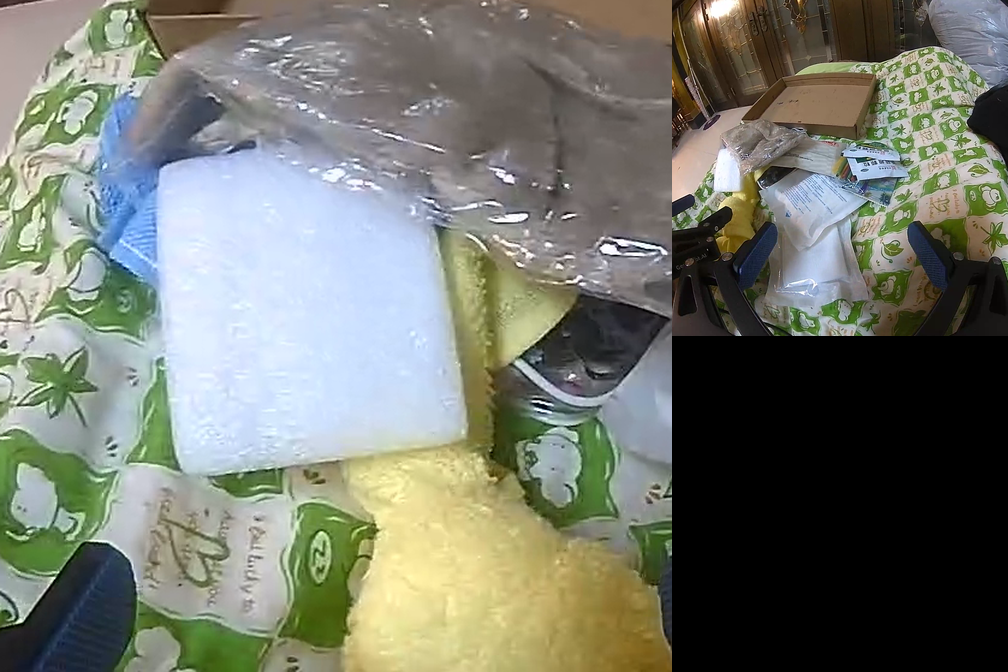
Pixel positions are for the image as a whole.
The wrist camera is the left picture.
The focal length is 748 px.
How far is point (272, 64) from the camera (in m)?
0.169
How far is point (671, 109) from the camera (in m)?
0.170
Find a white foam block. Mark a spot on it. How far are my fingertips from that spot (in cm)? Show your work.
Where the fingertips would meet: pixel (399, 547), depth ≈ 13.1 cm
White foam block: pixel (306, 323), depth ≈ 17.2 cm
Forward = object depth − fingertip depth = 17.2 − 13.1 = 4.1 cm
Right of the fingertips ≈ -2.1 cm
Down from the fingertips ≈ -4.1 cm
Total distance = √(forward² + right² + down²) = √(4.1² + (-2.1)² + (-4.1)²) = 6.2 cm
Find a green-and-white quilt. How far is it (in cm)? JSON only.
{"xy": [12, 498], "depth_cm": 17.3}
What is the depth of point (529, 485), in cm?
19.9
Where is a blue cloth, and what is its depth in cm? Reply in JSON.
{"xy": [126, 185], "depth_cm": 20.2}
